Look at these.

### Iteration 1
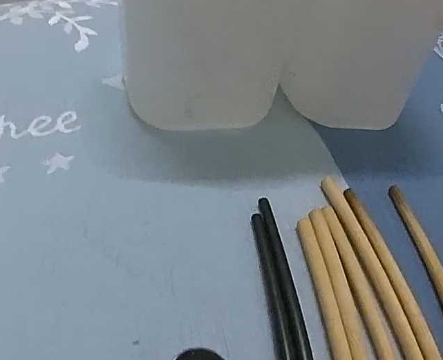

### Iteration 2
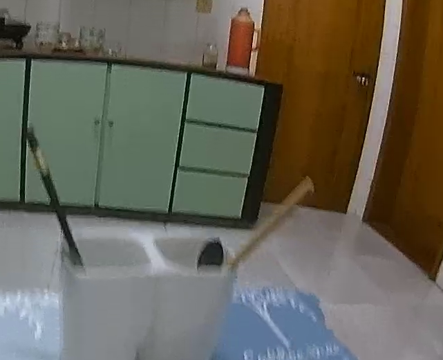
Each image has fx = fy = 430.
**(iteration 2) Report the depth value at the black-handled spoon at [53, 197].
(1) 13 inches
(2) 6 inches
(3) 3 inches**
(1) 13 inches

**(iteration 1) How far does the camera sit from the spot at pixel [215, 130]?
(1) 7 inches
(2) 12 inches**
(1) 7 inches

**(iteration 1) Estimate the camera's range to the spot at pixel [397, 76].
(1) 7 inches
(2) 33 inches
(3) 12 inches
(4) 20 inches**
(1) 7 inches

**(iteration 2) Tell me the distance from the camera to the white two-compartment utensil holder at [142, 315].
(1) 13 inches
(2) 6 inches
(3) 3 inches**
(1) 13 inches

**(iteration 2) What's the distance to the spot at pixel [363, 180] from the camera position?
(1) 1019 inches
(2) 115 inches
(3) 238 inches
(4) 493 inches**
(2) 115 inches

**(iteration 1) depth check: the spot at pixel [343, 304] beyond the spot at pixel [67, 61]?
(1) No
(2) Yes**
(1) No

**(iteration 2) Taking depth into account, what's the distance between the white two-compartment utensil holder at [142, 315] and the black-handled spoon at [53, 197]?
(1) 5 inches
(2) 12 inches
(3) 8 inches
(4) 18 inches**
(1) 5 inches

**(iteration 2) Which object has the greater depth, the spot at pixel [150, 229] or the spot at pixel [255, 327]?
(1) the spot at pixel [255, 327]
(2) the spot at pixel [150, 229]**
(2) the spot at pixel [150, 229]

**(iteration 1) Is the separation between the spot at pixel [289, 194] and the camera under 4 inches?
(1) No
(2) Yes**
(1) No

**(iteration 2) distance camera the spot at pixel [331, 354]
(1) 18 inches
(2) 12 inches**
(1) 18 inches

